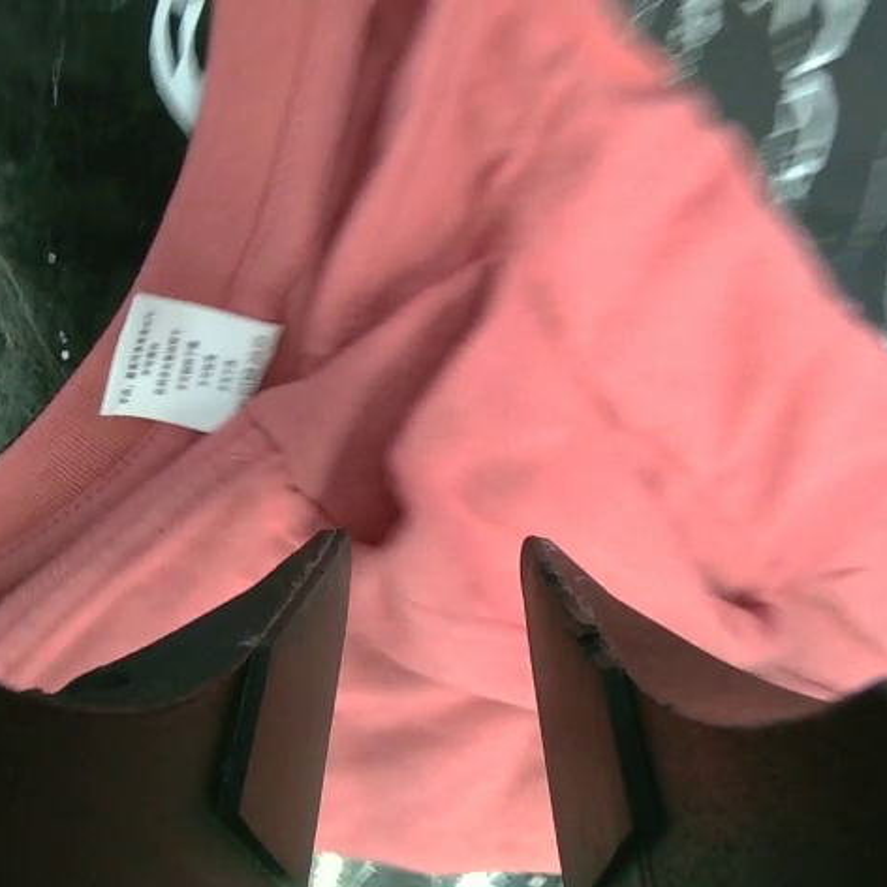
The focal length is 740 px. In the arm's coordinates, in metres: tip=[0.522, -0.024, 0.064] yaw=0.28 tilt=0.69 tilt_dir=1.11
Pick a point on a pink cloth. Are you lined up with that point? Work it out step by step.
Pink cloth: pixel (564, 333)
Spot straight below the gripper: (382, 504)
Offset right in the picture ≈ 0.053 m
Offset up in the picture ≈ 0.035 m
Picture right, in the arm's axes = (cos(yaw), sin(yaw)) = (cos(0.28), sin(0.28)) = (0.961, 0.276)
Picture up, in the arm's axes = (-sin(yaw), cos(yaw)) = (-0.276, 0.961)
Move = offset right × picture right + offset up × picture up = 0.053 × (0.961, 0.276) + 0.035 × (-0.276, 0.961) = (0.041, 0.048) m
Goal = tip + move = (0.522, -0.024) + (0.041, 0.048) = (0.563, 0.024) m
Length of the move = √(0.041² + 0.048²) = 0.063 m
Lined up (within 0.02 m)? 0.063 ≥ 0.02, so no
